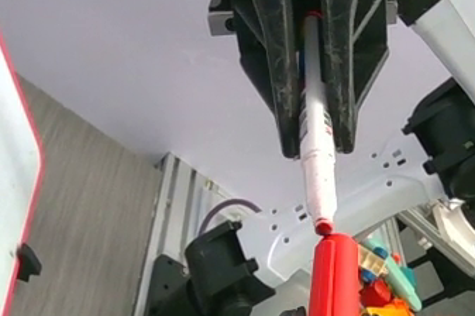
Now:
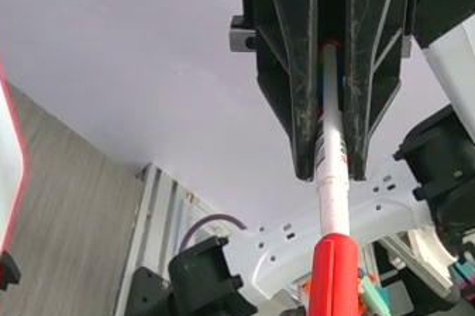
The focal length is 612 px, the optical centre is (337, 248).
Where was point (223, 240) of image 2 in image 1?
[237, 224]
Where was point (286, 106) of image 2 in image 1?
[268, 83]
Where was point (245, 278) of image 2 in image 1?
[260, 261]
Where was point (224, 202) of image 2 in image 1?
[241, 186]
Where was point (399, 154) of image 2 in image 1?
[408, 128]
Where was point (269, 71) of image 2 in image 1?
[254, 51]
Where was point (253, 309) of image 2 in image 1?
[270, 291]
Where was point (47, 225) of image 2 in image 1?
[67, 217]
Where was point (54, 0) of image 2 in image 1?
out of view
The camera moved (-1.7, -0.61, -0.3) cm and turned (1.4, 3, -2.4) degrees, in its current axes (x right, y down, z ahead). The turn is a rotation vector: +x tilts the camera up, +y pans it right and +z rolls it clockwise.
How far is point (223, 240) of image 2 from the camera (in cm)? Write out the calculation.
Same point in image 1: (237, 224)
Lens distortion: small
Without the rotation = (237, 224) rotated by (-1.4, -3, 2.4) degrees = (205, 234)
Parallax in x = 205 − 223 = -18 px
Pixels from centre = 205 − 337 = -132 px
Depth = (focal length × move right − pixels from centre × move ahead) / parallax = (612 × (-1.7) − (-132) × (-0.3)) / (-18) = (-1040.4 − 39.6) / (-18) = -1080 / (-18) = 60.0 cm
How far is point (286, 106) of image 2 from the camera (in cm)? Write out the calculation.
Same point in image 1: (268, 83)
Lens distortion: small
Without the rotation = (268, 83) rotated by (-1.4, -3, 2.4) degrees = (243, 94)
Parallax in x = 243 − 286 = -43 px
Pixels from centre = 243 − 337 = -94 px
Depth = (focal length × move right − pixels from centre × move ahead) / parallax = (612 × (-1.7) − (-94) × (-0.3)) / (-43) = (-1040.4 − 28.2) / (-43) = -1068.6 / (-43) = 24.9 cm
